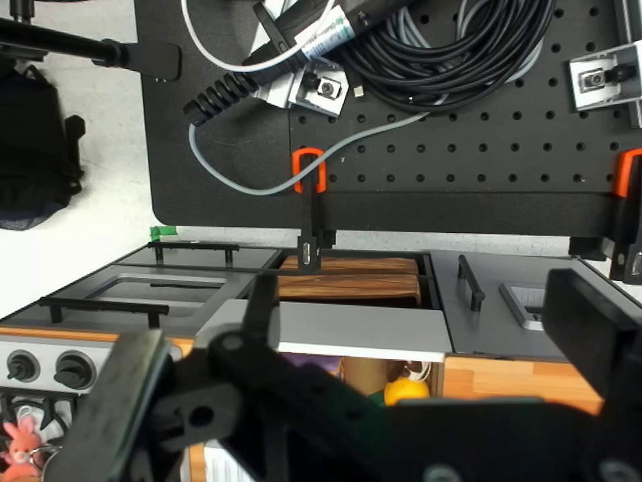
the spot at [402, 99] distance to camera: 15.9 inches
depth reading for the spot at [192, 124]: 16.7 inches
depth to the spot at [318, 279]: 37.2 inches
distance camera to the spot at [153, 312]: 29.8 inches
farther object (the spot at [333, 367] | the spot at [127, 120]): the spot at [127, 120]
